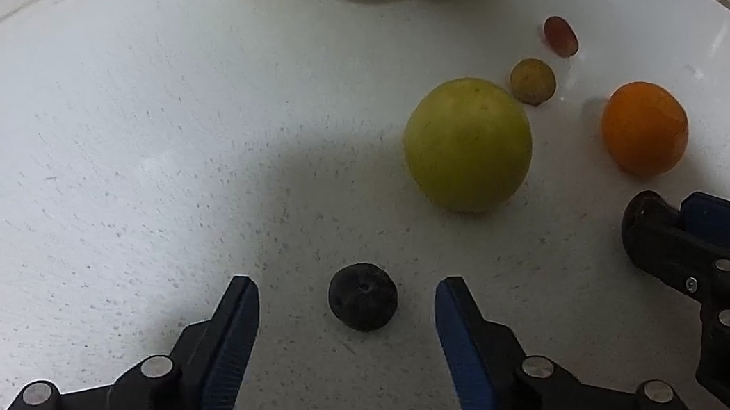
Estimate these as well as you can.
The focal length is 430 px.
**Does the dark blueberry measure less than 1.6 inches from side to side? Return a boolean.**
True

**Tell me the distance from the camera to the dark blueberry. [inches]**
5.1

